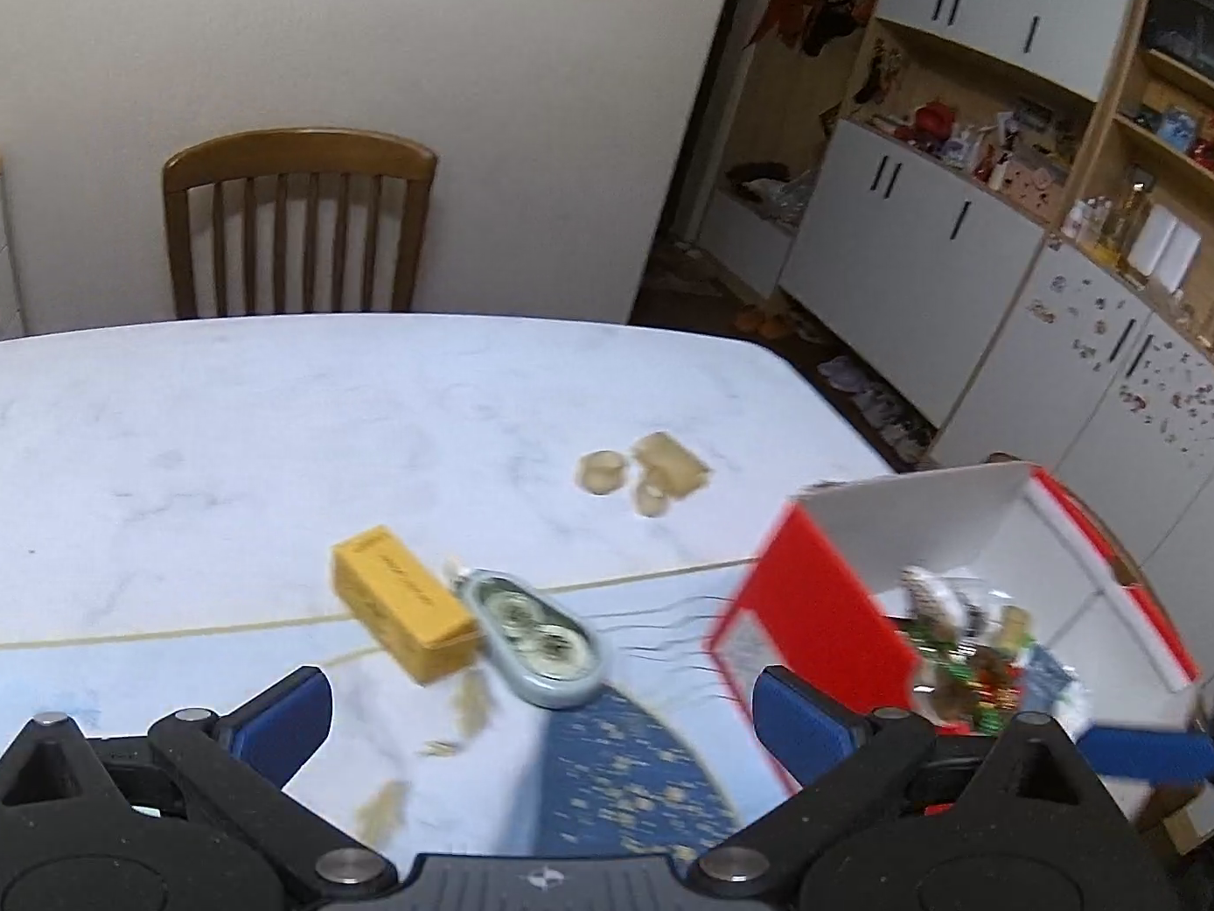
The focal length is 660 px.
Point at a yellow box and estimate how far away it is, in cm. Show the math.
Location: (382, 582)
Opposite edges: (344, 542), (462, 667)
Size in the image = √((462 − 344)² + (667 − 542)²) = 172 px
Real size ≈ 8.2 cm
Distance = focal length × real size ÷ size in the image = 660 × 8.2 ÷ 172 = 31.5 cm
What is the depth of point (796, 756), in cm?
11.3
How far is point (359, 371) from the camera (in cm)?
46.4
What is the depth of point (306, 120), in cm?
90.7
